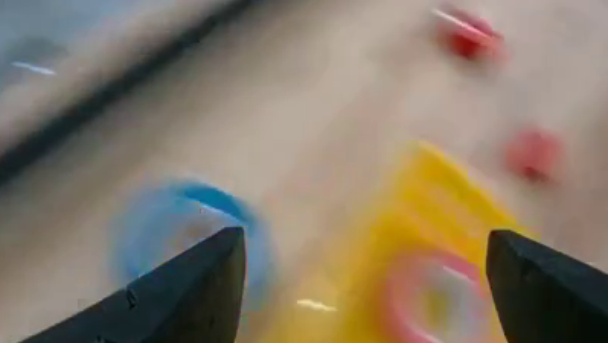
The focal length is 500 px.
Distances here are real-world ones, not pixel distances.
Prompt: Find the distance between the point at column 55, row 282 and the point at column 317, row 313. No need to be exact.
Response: 12cm.

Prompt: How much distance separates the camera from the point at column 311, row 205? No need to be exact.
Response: 28cm.

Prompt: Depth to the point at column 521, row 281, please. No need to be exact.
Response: 9cm.

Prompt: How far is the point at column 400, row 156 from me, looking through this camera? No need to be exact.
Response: 31cm.

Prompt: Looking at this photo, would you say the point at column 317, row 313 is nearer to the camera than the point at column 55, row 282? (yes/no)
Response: No.

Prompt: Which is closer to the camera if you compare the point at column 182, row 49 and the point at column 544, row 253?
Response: The point at column 544, row 253.

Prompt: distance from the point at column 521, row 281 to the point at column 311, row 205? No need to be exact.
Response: 19cm.

